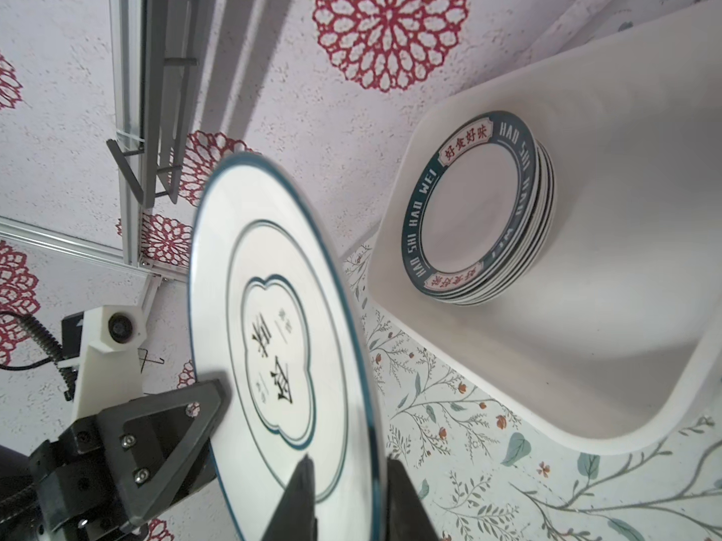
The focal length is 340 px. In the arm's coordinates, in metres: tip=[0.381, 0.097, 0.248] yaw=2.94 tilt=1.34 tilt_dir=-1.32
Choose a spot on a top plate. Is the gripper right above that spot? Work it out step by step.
Top plate: at (275, 330)
Going straight down, the gripper lands at: (352, 480)
Offset right in the image ≈ -0.039 m
Offset up in the image ≈ 0.058 m
Image right, in the arm's axes = (cos(yaw), sin(yaw)) = (cos(2.94), sin(2.94)) = (-0.980, 0.200)
Image up, in the arm's axes = (-sin(yaw), cos(yaw)) = (-0.200, -0.980)
Move = offset right × image right + offset up × image up = -0.039 × (-0.980, 0.200) + 0.058 × (-0.200, -0.980) = (0.027, -0.065) m
Target = tip + move = (0.381, 0.097) + (0.027, -0.065) = (0.408, 0.032) m
Distance to move = √(0.027² + (-0.065)²) = 0.070 m
Lined up (within 0.02 m)? 0.070 ≥ 0.02, so no
